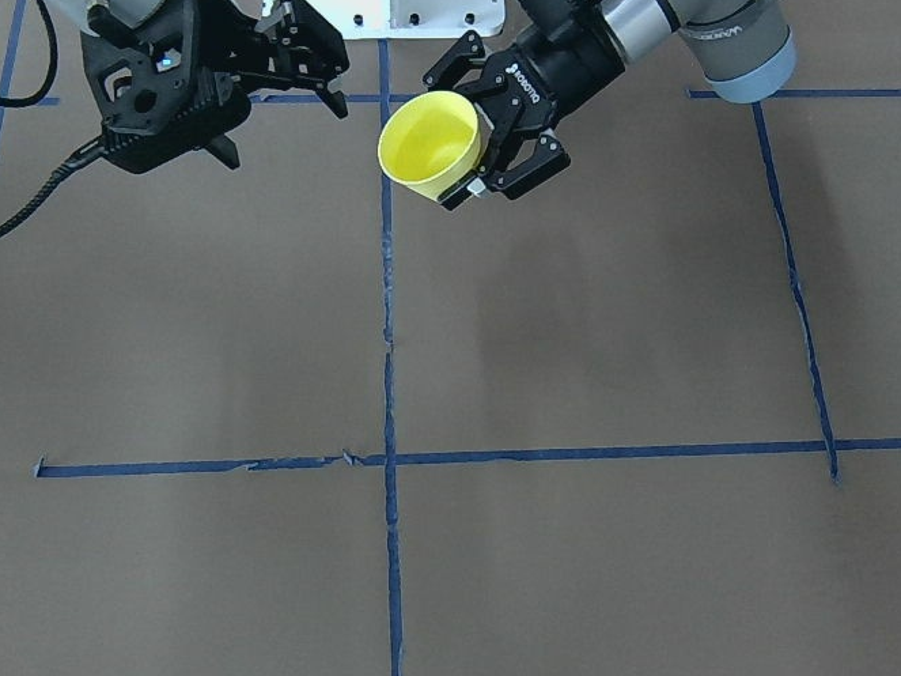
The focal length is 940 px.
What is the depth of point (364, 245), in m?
0.923
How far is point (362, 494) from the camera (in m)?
0.819
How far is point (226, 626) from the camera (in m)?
0.773
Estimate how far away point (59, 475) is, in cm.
81.6
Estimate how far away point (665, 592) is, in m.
0.798
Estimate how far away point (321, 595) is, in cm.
78.4
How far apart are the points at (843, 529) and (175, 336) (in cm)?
62.9
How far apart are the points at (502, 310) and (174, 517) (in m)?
0.352
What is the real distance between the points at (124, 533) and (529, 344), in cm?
39.6
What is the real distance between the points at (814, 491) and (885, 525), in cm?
6.6
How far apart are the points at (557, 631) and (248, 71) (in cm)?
50.1
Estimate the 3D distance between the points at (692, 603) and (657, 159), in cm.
45.1
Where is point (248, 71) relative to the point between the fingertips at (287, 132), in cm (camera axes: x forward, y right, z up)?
-8.8, -0.9, 1.9
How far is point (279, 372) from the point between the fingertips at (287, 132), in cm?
25.8
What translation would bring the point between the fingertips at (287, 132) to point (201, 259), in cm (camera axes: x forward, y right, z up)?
22.5, -12.3, -7.1
